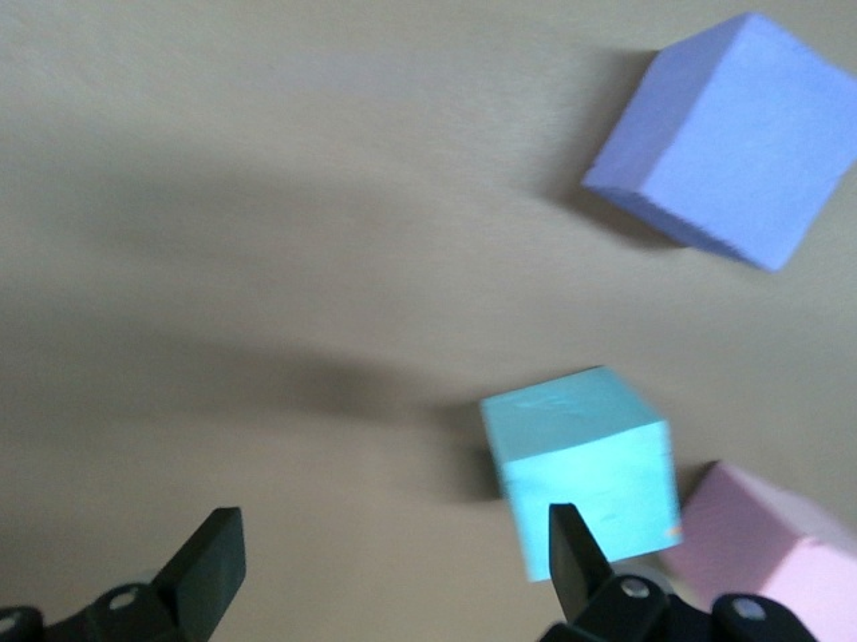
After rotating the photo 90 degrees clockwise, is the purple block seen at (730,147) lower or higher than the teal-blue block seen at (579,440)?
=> lower
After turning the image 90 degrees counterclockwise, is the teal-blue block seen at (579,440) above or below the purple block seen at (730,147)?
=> below
